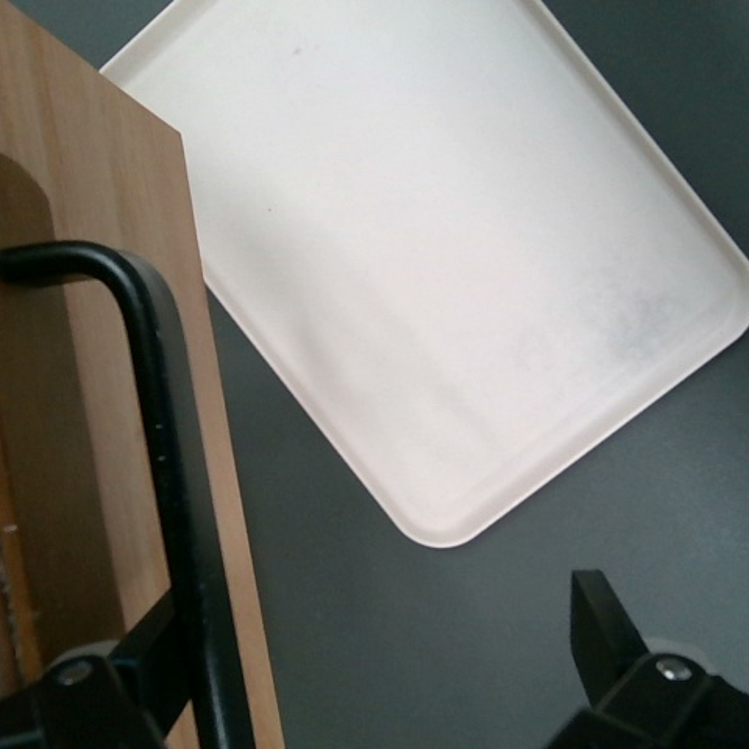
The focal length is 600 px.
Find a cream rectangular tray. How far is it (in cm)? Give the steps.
Position in the image: (451, 241)
Endpoints: (246, 334), (590, 64)
Span in the image = sqrt((590 - 246)^2 + (334 - 64)^2) = 437 px
Real span ≈ 27.1 cm
Distance = focal length * real span / span in the image = 600 * 27.1 / 437 = 37.2 cm
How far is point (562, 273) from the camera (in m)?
0.37
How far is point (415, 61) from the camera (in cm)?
37.2
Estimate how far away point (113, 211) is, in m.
0.19
